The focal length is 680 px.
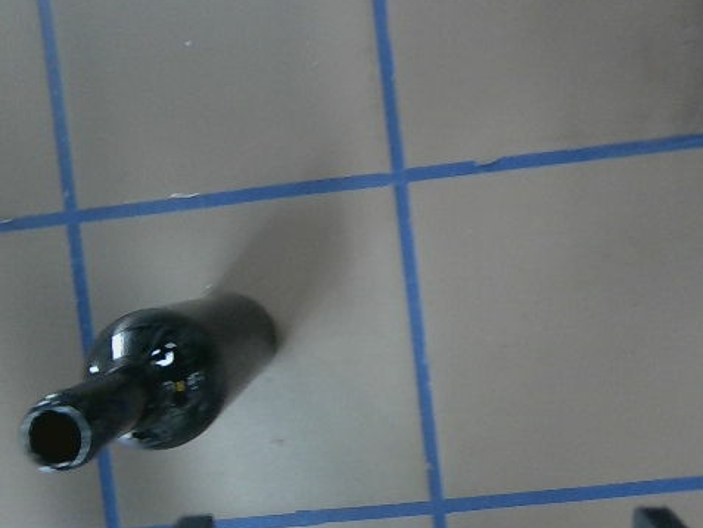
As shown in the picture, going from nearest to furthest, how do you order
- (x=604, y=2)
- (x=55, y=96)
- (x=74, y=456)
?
(x=74, y=456)
(x=604, y=2)
(x=55, y=96)

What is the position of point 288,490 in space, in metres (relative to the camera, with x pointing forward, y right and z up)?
(0.495, -0.046, -0.164)

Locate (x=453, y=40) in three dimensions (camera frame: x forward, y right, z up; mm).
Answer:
(474, 71, 156)

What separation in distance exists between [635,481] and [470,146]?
0.263m

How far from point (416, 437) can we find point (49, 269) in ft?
0.964

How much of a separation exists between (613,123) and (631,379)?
17.9 cm

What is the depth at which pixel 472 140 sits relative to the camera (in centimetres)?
47.5

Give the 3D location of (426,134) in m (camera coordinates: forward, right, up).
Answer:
(0.477, 0.053, 0.091)

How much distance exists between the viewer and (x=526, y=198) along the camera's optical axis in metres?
0.472

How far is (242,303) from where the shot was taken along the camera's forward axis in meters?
0.464

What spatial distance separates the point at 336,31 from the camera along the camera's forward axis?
48.1 centimetres

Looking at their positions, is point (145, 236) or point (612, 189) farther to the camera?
point (145, 236)

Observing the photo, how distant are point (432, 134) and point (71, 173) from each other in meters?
0.262

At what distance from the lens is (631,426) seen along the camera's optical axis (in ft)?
1.544

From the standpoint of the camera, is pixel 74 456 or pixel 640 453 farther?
pixel 640 453

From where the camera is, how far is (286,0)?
0.483 meters

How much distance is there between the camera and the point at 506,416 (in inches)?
18.84

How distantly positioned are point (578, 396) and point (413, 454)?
0.407ft

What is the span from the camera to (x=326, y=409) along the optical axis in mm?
490

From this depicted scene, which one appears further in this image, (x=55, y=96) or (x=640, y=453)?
(x=55, y=96)

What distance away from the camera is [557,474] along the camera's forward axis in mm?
476

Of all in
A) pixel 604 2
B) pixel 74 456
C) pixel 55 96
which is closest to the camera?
pixel 74 456

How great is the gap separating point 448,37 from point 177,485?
0.376 meters
